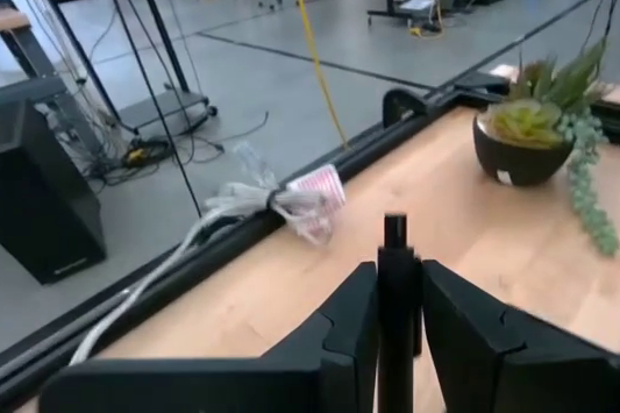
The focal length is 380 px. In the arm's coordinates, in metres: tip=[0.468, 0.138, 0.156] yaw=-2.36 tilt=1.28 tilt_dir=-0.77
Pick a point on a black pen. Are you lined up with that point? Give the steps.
Black pen: at (394, 299)
Going straight down, the gripper lands at: (394, 273)
Error right in the picture ≈ -0.001 m
Error up in the picture ≈ -0.008 m
Picture right, in the arm's axes = (cos(yaw), sin(yaw)) = (cos(-2.36), sin(-2.36)) = (-0.710, -0.704)
Picture up, in the arm's axes = (-sin(yaw), cos(yaw)) = (0.704, -0.710)
Move = error right × picture right + error up × picture up = -0.001 × (-0.710, -0.704) + (-0.008) × (0.704, -0.710) = (-0.005, 0.006) m
New position = tip + move = (0.468, 0.138) + (-0.005, 0.006) = (0.463, 0.144) m
Distance to move = √((-0.005)² + 0.006²) = 0.008 m
Lined up (within 0.02 m)? 0.008 < 0.02, so yes
